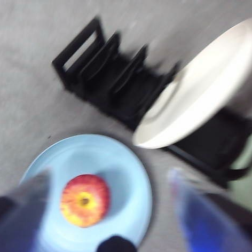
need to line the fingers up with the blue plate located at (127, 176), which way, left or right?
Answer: right
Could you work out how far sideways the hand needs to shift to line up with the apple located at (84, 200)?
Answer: 3.6 cm to the left
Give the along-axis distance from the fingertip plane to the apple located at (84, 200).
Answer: 14.0 cm
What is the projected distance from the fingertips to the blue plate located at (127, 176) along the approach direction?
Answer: 20.8 cm
